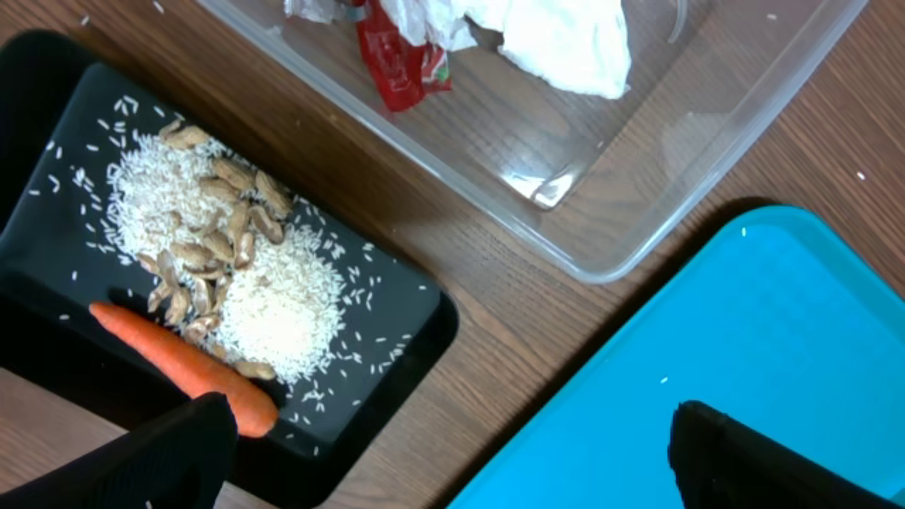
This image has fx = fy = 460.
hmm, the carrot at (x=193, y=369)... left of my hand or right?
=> Left
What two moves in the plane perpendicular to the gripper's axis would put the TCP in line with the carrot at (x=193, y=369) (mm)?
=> Left by 167 millimetres and down by 122 millimetres
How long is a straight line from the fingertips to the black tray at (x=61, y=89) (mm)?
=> 300 millimetres
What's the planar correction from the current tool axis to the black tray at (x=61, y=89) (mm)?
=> Left by 220 millimetres and up by 43 millimetres
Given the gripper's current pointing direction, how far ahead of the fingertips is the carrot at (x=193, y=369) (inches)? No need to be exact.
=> 6 inches
